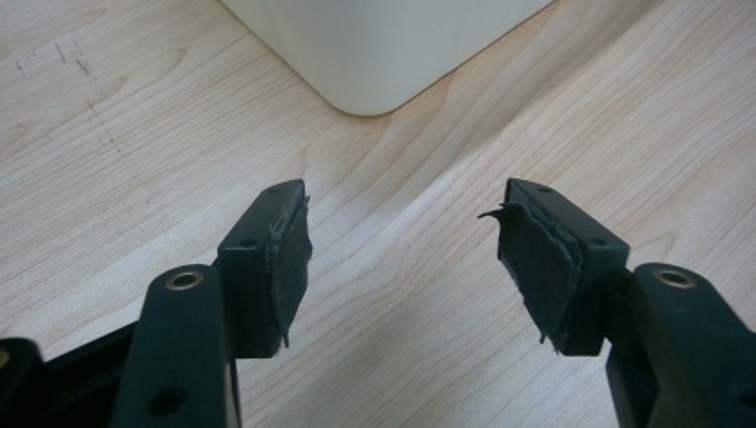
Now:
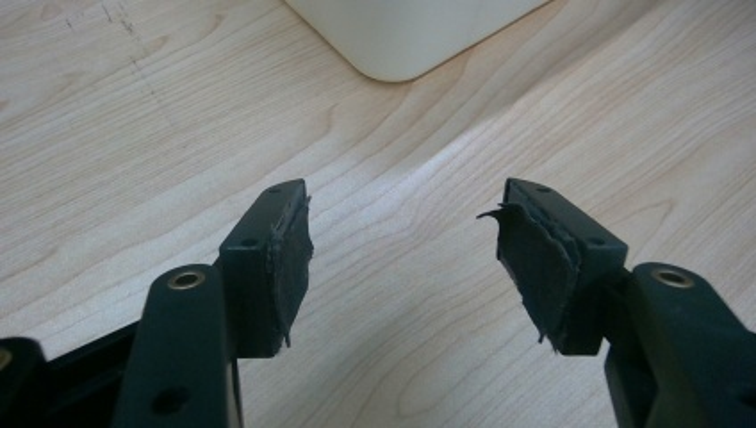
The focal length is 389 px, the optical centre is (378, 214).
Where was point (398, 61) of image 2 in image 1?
[374, 95]
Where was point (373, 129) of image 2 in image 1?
[351, 170]
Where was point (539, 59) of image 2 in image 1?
[525, 80]
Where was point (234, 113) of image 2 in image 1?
[200, 160]
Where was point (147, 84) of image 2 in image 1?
[105, 132]
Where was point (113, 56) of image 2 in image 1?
[68, 101]
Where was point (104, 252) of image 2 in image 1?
[62, 329]
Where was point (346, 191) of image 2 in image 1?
[324, 244]
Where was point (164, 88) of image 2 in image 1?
[125, 135]
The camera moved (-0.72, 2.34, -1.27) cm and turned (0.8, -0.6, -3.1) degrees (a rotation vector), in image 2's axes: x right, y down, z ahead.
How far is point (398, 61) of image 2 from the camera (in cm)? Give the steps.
Same point in image 1: (374, 95)
Lens distortion: small
With the camera's turn undone = (374, 95) rotated by (-0.8, 0.6, 3.1) degrees = (384, 101)
Parallax in y = 101 - 61 = 40 px
Pixels from centre = 101 - 214 = -113 px
Depth = (focal length * move down - pixels from centre * move ahead) / parallax = (389 * 2.34 - (-113) * (-1.27)) / 40 = (910.26 - 143.51) / 40 = 766.75 / 40 = 19.2 cm
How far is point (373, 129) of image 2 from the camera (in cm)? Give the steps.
Same point in image 1: (351, 170)
Lens distortion: small
With the camera's turn undone = (351, 170) rotated by (-0.8, 0.6, 3.1) degrees = (357, 174)
Parallax in y = 174 - 129 = 45 px
Pixels from centre = 174 - 214 = -40 px
Depth = (focal length * move down - pixels from centre * move ahead) / parallax = (389 * 2.34 - (-40) * (-1.27)) / 45 = (910.26 - 50.8) / 45 = 859.46 / 45 = 19.1 cm
